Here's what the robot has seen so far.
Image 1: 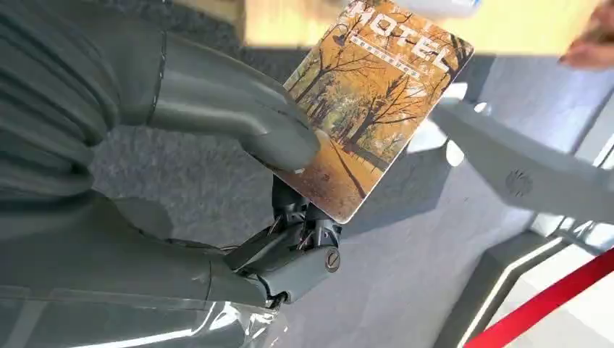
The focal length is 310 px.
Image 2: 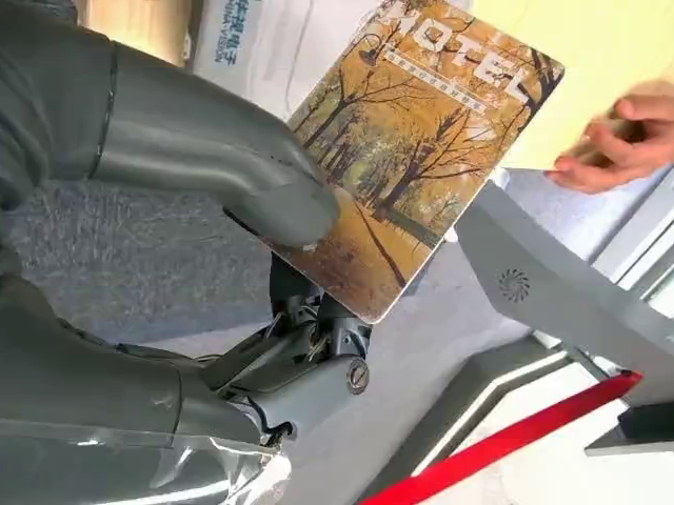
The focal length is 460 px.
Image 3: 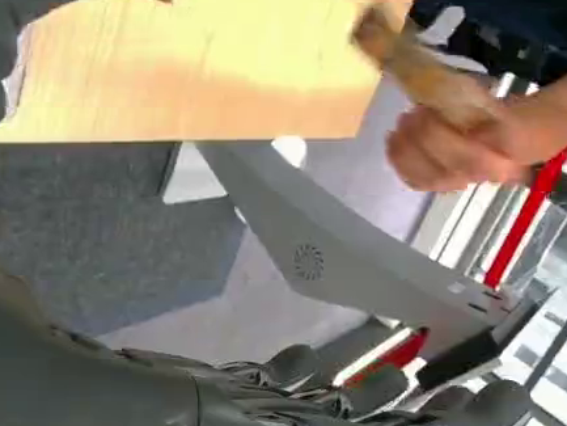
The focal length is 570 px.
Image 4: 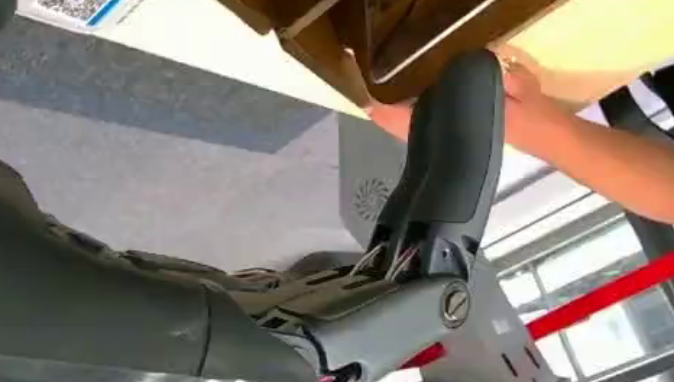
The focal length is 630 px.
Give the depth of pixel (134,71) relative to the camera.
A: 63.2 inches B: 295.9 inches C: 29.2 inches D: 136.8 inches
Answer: A
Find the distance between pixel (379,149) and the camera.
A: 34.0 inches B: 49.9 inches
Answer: B
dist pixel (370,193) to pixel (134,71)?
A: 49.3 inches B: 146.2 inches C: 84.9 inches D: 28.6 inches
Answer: D
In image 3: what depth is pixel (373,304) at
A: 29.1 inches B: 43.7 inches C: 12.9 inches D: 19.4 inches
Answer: B
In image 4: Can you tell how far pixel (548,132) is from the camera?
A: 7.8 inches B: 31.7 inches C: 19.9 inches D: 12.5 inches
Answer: C
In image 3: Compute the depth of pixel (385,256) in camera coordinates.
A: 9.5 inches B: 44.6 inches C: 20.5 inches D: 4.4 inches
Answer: B
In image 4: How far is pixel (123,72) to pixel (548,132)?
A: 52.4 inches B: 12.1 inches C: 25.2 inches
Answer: A
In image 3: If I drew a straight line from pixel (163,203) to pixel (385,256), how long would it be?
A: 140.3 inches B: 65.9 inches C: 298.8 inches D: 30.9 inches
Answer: D
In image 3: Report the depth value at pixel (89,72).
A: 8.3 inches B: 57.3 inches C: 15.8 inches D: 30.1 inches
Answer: C
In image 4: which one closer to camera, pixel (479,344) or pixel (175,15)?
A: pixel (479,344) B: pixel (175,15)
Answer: B
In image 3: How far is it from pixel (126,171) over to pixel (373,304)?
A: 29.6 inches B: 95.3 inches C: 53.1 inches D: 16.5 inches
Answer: A
